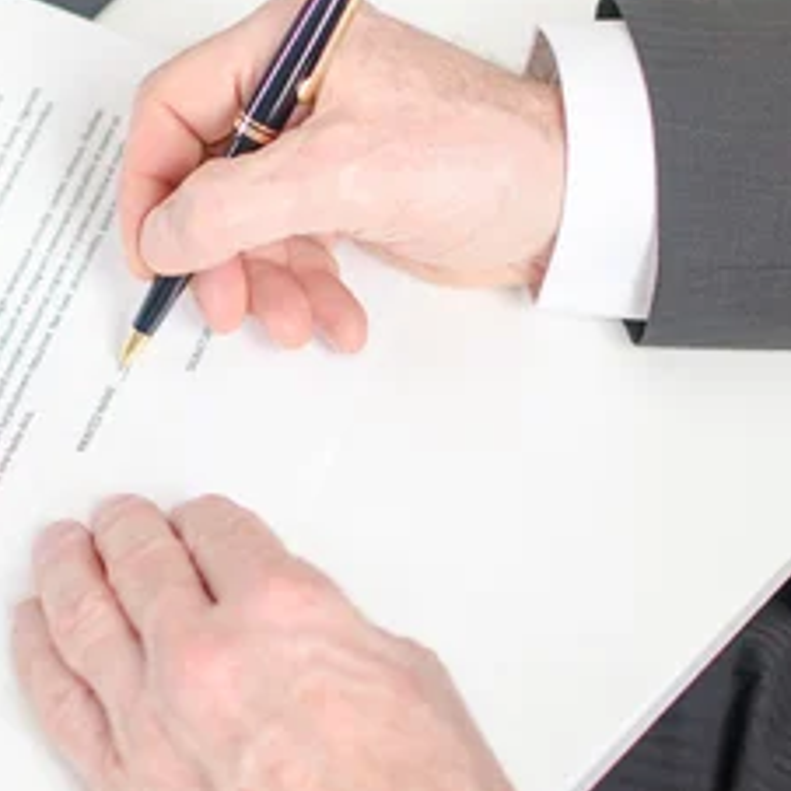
The distance from the pen near (278, 99) to the spot at (785, 768) is 28.1 cm.
The white shirt cuff near (603, 176) lies at roughly 76.7 cm from the camera.
The depth of the pen clip is 74.1 cm.
Between the spot at (785, 768) and the pen, the lens is nearest to the pen.
